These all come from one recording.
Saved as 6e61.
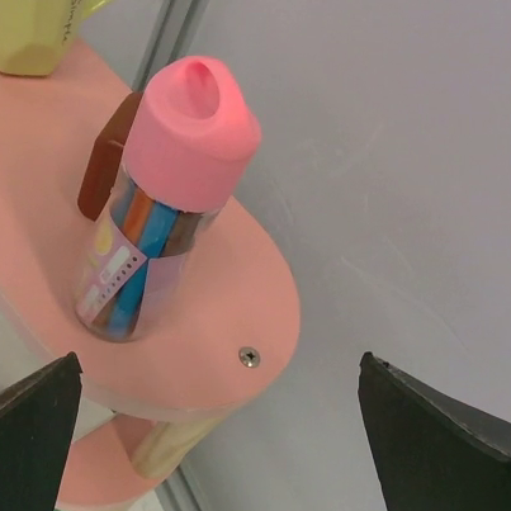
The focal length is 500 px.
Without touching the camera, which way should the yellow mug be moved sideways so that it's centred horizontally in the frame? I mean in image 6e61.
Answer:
Right
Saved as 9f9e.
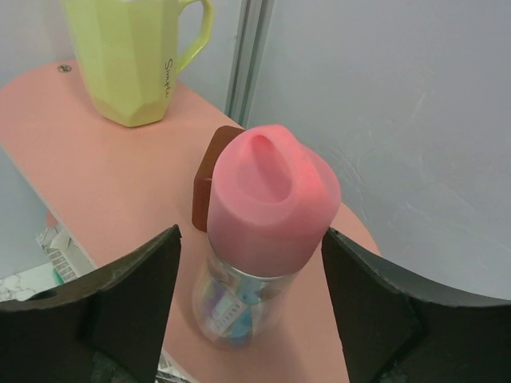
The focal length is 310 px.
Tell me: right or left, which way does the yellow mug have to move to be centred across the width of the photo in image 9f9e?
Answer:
Right
